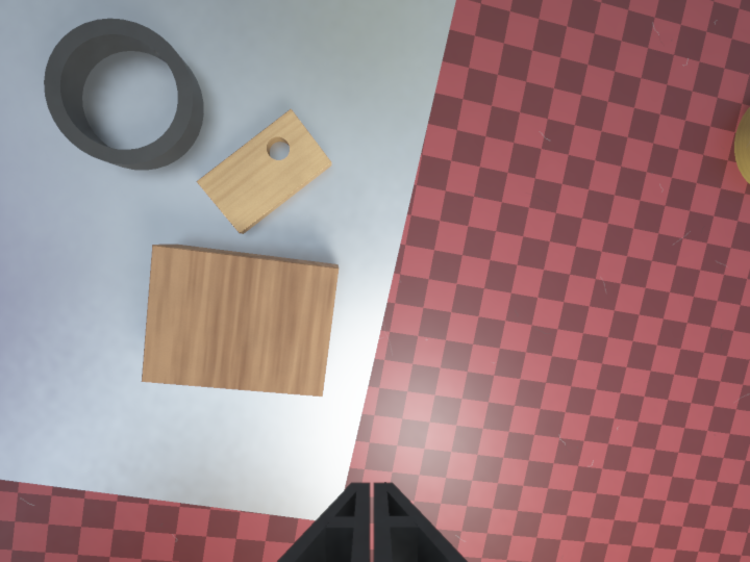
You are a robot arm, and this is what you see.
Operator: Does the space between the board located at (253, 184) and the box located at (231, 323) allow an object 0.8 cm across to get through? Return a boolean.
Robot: True
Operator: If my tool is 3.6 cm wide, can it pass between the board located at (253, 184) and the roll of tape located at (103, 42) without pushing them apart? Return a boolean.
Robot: False
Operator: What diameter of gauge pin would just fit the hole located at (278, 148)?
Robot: 1.7 cm.
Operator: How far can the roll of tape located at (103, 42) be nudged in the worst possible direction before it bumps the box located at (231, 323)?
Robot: 5.8 cm.
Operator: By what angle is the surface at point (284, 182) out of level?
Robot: 0°.
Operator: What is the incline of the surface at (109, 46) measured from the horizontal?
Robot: 90°.
